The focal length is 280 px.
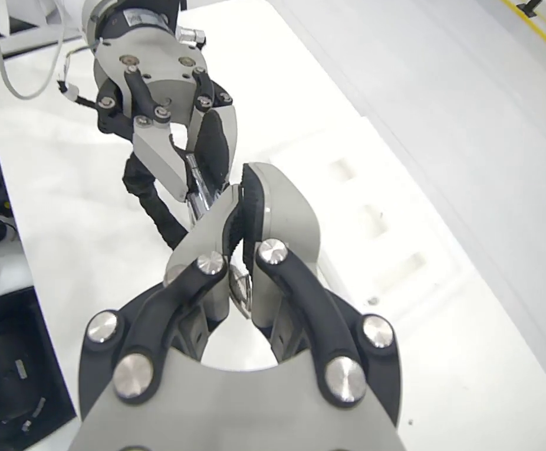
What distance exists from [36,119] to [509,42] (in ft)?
8.414

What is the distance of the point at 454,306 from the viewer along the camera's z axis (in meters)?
0.473

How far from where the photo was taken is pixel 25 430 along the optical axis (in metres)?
0.552

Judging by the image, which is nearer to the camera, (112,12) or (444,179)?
(112,12)

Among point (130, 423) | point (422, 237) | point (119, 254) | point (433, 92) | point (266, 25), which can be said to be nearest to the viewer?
point (130, 423)

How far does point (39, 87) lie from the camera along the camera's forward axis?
41.7 centimetres

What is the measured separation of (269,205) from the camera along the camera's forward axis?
98 millimetres

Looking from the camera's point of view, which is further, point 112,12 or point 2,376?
point 2,376

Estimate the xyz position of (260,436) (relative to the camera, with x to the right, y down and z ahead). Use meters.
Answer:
(-0.003, 0.040, 0.057)

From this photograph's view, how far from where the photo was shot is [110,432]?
5.5 cm

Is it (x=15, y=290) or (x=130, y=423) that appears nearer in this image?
(x=130, y=423)

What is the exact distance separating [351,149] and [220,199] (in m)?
0.412

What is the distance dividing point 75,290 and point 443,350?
20.90 inches

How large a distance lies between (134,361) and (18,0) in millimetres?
336

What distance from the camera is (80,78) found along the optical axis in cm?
43.8

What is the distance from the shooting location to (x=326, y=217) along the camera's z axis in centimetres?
43.6

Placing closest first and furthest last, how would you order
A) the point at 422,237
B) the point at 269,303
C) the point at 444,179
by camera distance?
the point at 269,303 < the point at 422,237 < the point at 444,179

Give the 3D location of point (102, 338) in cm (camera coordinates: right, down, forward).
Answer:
(-4.1, 2.7, 6.7)

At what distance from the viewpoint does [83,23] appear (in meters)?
0.184

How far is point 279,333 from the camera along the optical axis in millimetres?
91

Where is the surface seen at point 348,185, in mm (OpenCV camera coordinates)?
(119, -66, 462)

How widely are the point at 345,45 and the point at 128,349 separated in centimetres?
171.2

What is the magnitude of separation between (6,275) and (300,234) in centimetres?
73.0
